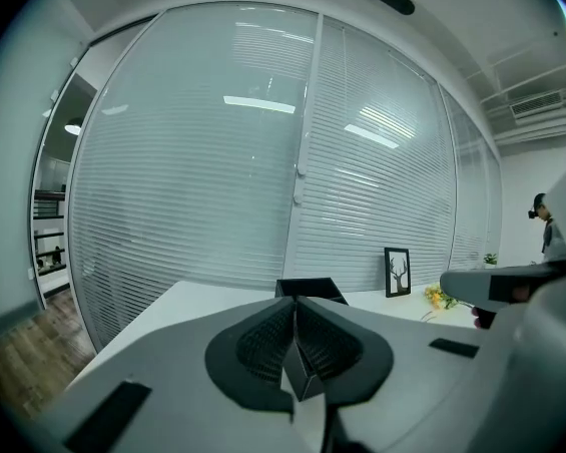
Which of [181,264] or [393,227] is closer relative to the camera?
[181,264]

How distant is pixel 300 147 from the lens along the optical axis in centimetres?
48.2

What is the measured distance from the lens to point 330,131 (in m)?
0.516

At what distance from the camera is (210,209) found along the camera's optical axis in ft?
1.591

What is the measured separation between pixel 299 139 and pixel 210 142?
31.5 centimetres

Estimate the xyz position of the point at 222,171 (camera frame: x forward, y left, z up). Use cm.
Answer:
(48.0, 20.6, 18.4)

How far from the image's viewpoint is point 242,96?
0.461 metres

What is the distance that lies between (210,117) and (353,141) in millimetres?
566

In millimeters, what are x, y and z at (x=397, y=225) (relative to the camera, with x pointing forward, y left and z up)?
(591, -525, -2)

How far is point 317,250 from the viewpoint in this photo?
54.2cm

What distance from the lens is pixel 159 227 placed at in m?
0.465

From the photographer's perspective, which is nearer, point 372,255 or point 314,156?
point 314,156

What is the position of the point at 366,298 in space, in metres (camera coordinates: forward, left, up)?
(0.525, -0.328, -0.291)

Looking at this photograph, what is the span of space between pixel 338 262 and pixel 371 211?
250 mm

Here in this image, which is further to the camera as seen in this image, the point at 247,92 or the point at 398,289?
the point at 398,289

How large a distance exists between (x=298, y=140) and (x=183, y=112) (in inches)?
18.14

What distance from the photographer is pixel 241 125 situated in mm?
474

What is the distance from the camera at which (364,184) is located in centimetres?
55.2

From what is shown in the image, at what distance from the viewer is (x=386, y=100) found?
542mm

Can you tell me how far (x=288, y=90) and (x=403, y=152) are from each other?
61.5cm

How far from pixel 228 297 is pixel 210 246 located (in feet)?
0.590
